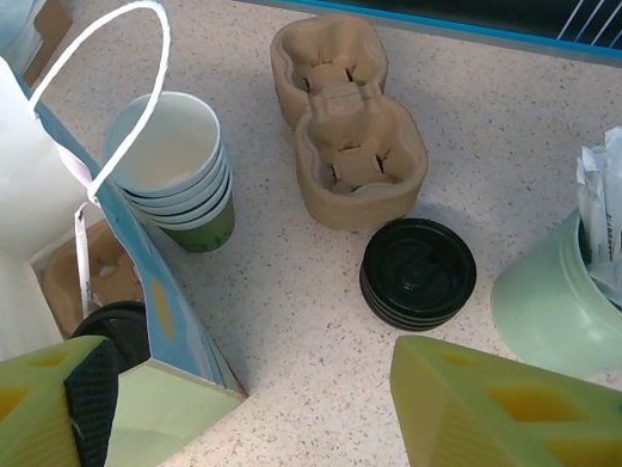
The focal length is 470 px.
To list the takeout coffee @ x=115, y=326 ahead of the moulded brown pulp two-cup carrier @ x=344, y=121 when naming things across the image from one edge to the other, which edge, right or left, do you begin at?
(a) left
(b) right
a

If the takeout coffee @ x=115, y=326 were knocked directly away from the moulded brown pulp two-cup carrier @ x=344, y=121, would it slide toward the right or left edge of the picture?
(a) left
(b) right
a

